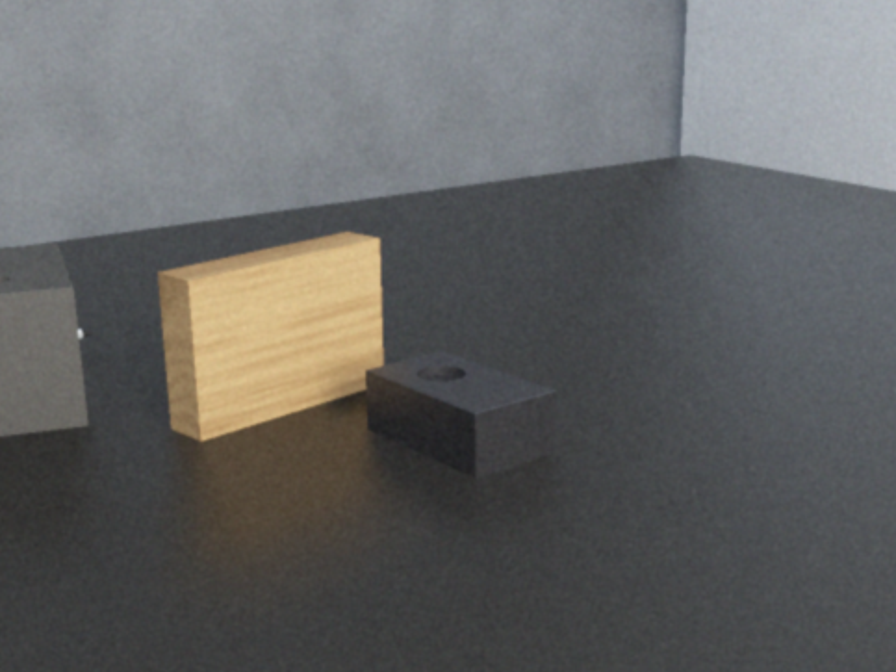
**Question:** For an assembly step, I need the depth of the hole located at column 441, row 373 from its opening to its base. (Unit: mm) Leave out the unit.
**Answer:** 4

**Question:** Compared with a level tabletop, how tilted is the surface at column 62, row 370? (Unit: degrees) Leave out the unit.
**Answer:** 90

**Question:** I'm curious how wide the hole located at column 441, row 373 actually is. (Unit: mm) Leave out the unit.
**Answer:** 20

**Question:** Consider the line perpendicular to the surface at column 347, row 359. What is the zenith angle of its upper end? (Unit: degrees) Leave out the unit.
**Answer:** 90

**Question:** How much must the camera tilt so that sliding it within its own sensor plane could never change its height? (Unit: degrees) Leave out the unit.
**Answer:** 74

